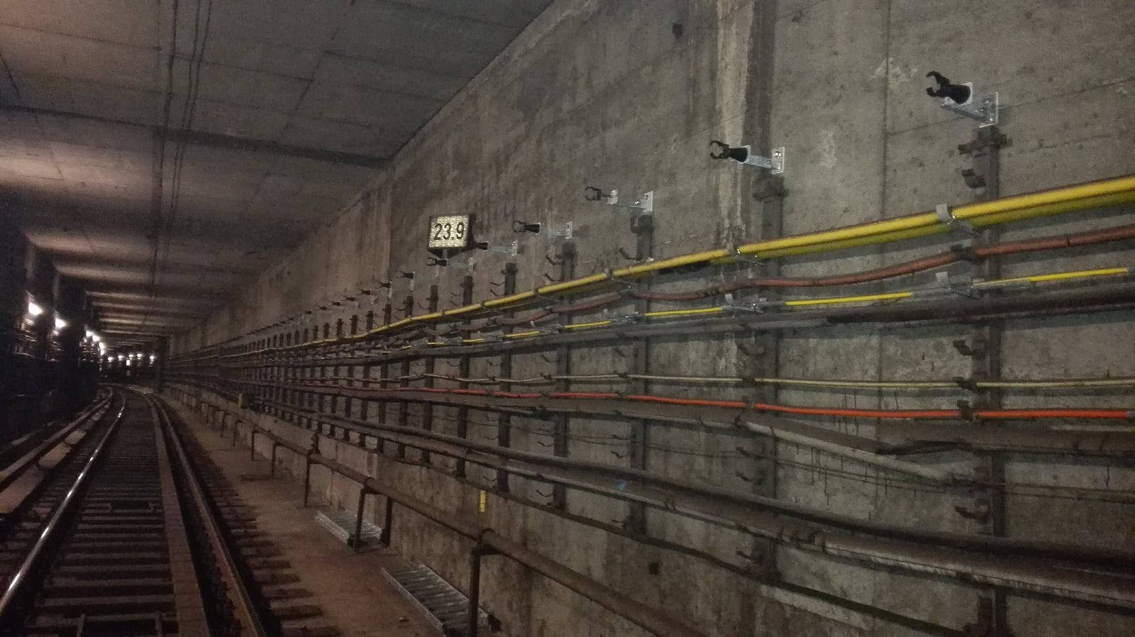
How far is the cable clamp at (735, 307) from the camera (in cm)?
335.1
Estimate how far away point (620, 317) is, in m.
4.353
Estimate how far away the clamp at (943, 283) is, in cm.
247.4
